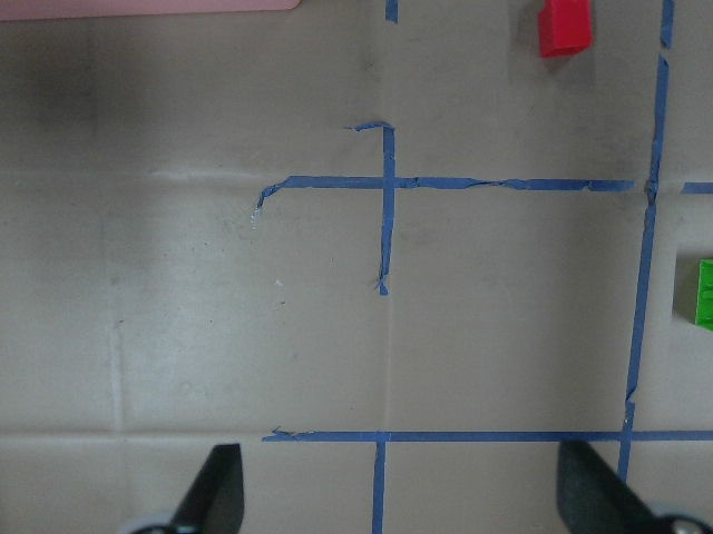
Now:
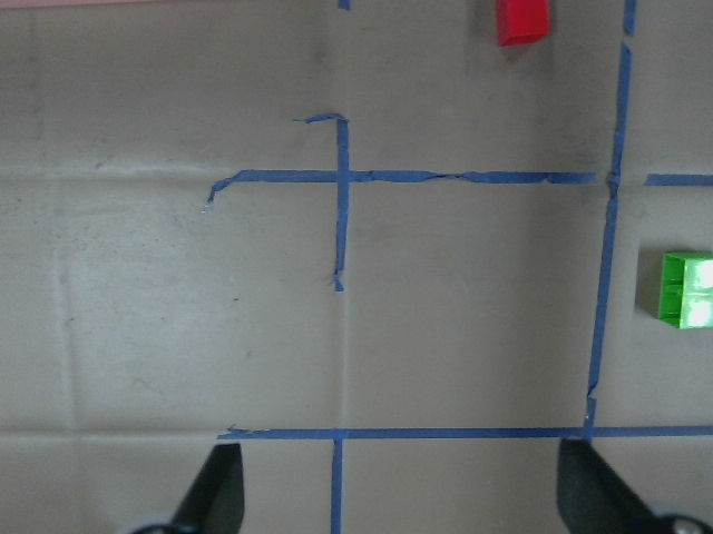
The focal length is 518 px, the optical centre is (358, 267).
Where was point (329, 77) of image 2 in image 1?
[377, 87]
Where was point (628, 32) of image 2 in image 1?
[666, 45]
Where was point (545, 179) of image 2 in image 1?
[585, 187]
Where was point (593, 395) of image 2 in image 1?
[632, 399]
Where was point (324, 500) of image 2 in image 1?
[365, 502]
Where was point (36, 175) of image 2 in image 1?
[91, 180]
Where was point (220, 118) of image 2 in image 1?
[270, 126]
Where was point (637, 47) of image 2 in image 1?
[674, 59]
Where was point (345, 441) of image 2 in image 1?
[388, 443]
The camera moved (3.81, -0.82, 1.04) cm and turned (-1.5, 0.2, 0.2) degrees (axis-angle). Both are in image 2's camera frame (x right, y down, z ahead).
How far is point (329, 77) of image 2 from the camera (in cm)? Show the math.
Match in image 1: (377, 87)
Lens distortion: small
Without the rotation = (377, 87) rotated by (1.5, -0.2, -0.2) degrees = (375, 72)
Disparity in x = 375 - 329 = 46 px
Pixels from centre = 375 - 358 = 17 px
Depth = (focal length × move right - pixels from centre × move ahead) / disparity = (518 × 3.81 - 17 × 1.04) / 46 = (1973.58 - 17.68) / 46 = 1955.9 / 46 = 42.5 cm
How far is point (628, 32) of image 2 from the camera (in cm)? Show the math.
Match in image 1: (666, 45)
Lens distortion: small
Without the rotation = (666, 45) rotated by (1.5, -0.2, -0.2) degrees = (666, 28)
Disparity in x = 666 - 628 = 38 px
Pixels from centre = 666 - 358 = 308 px
Depth = (focal length × move right - pixels from centre × move ahead) / disparity = (518 × 3.81 - 308 × 1.04) / 38 = (1973.58 - 320.32) / 38 = 1653.26 / 38 = 43.5 cm
